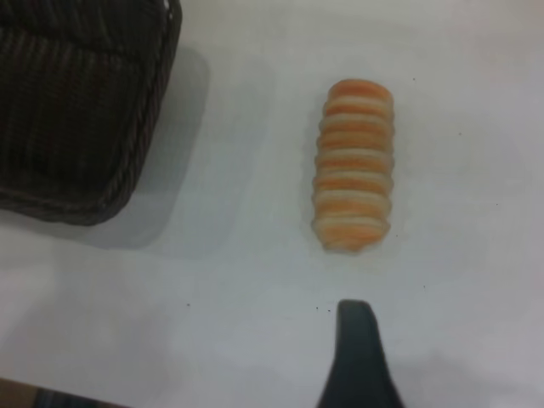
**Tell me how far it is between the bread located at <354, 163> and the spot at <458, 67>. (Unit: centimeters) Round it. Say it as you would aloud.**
Fifteen centimetres.

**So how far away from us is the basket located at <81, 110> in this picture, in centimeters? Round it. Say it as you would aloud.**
Forty-eight centimetres.

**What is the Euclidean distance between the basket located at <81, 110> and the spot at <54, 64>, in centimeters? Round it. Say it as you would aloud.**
Five centimetres.

